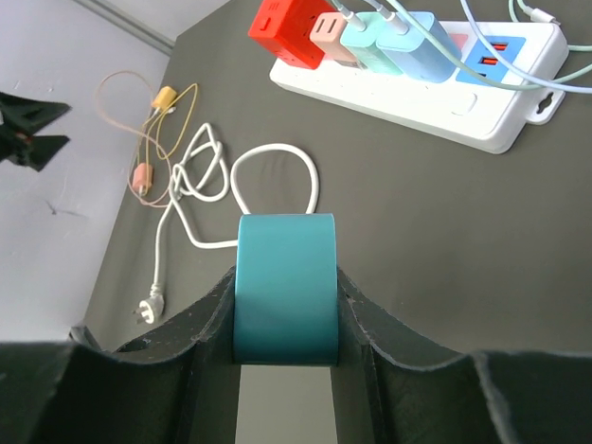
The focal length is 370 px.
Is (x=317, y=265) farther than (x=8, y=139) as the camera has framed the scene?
No

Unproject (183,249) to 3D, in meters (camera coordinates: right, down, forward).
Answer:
(-0.169, 0.041, 0.556)

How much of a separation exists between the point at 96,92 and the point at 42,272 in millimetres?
430

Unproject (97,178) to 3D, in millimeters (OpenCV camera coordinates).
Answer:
(-473, -104, 879)

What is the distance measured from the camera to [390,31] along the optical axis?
0.829 feet

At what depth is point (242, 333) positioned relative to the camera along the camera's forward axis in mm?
107

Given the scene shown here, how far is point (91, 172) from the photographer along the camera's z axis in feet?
2.856

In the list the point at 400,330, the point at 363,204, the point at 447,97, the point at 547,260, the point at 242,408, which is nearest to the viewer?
the point at 400,330

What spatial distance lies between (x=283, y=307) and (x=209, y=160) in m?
0.492

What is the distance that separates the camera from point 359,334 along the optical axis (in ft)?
0.281

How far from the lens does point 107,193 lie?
898 millimetres

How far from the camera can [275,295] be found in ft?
0.362

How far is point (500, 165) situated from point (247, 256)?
8.16 inches

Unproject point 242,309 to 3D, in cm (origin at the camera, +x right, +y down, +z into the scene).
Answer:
(-1.6, 2.6, 11.0)

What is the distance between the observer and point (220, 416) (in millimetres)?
90

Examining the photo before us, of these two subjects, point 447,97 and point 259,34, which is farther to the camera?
point 259,34

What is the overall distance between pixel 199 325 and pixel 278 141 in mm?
382

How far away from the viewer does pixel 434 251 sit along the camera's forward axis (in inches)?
10.43

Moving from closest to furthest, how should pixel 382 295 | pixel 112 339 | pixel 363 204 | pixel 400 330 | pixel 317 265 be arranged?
pixel 400 330
pixel 317 265
pixel 382 295
pixel 363 204
pixel 112 339

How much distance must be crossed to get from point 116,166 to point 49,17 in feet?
1.092

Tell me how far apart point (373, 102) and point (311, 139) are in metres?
0.104

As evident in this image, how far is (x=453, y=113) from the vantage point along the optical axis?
0.252 meters

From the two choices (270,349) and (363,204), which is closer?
(270,349)
